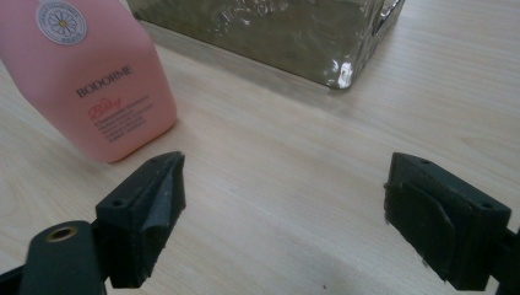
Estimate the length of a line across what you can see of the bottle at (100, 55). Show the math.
True size ~ 6.7 cm
Edges: (28, 100), (143, 29)
Apparent size = sqrt((143 - 28)**2 + (100 - 29)**2) = 135 px
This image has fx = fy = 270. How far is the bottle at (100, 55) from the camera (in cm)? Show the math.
Distance = focal length * true size / apparent size = 270 * 6.7 / 135 = 13.4 cm
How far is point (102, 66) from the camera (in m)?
0.14
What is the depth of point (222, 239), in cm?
15.0
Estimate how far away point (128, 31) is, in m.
0.14
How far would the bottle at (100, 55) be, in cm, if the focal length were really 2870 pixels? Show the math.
Distance = focal length * true size / apparent size = 2870 * 6.7 / 135 = 142.4 cm
